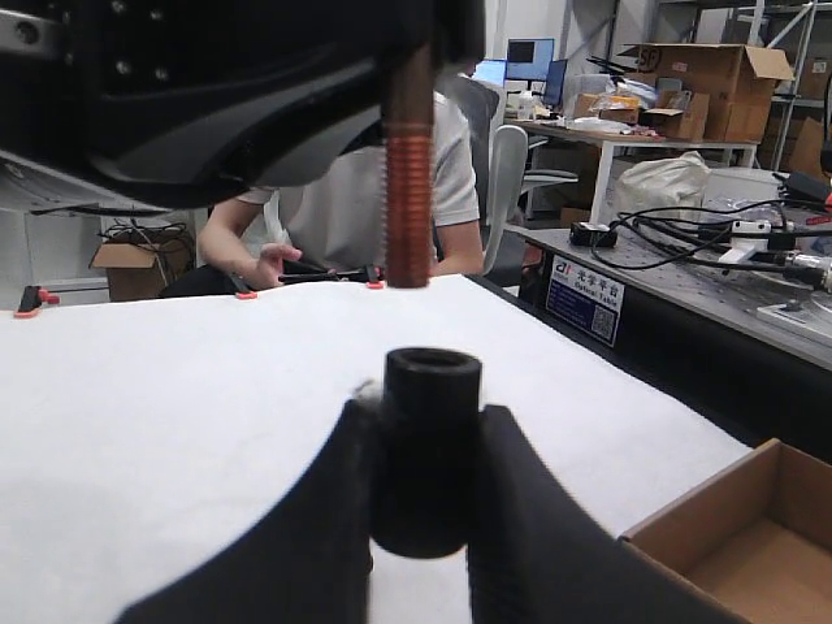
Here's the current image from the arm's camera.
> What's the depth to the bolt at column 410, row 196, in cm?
around 10.8 centimeters
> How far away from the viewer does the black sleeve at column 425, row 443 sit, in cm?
around 10.7 centimeters
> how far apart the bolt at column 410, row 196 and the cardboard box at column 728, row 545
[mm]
around 325 millimeters
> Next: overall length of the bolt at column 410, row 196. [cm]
around 3.9 centimeters
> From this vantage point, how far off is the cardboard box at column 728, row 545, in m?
around 0.342 meters
